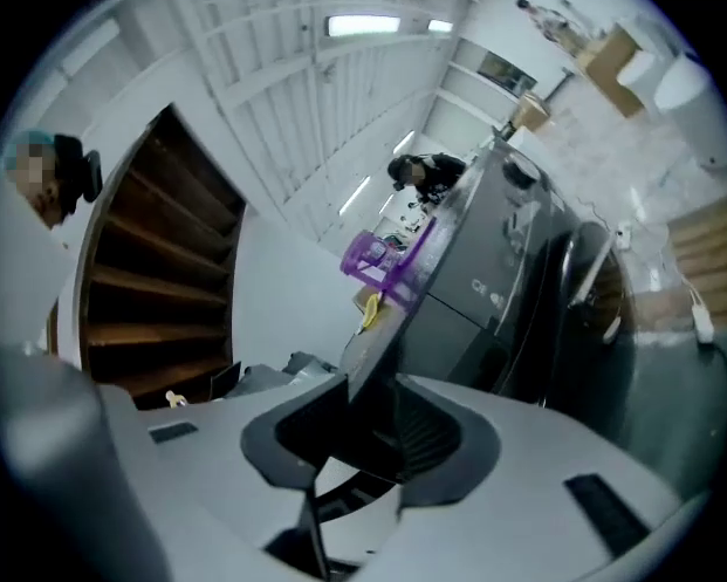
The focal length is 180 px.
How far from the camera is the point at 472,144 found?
3.77 m

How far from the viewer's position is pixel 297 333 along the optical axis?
5.044ft

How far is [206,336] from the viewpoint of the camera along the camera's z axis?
111.9 cm

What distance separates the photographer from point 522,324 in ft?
0.52

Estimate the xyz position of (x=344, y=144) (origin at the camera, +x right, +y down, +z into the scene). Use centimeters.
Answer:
(-34.1, -256.8, 259.0)

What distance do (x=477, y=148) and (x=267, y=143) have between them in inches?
217.72

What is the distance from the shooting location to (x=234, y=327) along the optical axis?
4.704 feet

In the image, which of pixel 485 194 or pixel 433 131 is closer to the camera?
pixel 485 194

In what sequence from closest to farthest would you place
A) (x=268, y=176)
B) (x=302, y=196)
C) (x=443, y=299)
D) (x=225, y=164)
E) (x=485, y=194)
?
1. (x=443, y=299)
2. (x=485, y=194)
3. (x=225, y=164)
4. (x=268, y=176)
5. (x=302, y=196)

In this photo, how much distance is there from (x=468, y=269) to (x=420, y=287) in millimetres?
55

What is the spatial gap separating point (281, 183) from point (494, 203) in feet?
8.52

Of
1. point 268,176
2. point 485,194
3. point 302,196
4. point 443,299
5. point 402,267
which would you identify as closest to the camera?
point 443,299

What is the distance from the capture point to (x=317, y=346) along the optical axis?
154.7cm

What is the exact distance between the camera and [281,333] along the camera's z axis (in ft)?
4.96

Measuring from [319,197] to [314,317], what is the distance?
249.6 cm

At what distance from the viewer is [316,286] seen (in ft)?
5.43

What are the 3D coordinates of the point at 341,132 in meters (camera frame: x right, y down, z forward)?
(-0.373, -2.557, 2.302)

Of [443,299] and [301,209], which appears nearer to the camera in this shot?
[443,299]

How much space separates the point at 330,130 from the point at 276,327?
276.8 cm

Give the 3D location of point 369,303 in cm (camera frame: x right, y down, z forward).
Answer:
(1.4, 3.0, 41.5)

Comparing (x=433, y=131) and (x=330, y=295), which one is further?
(x=433, y=131)

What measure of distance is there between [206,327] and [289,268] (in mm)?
911

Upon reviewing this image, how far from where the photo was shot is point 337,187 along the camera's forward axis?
3413 millimetres
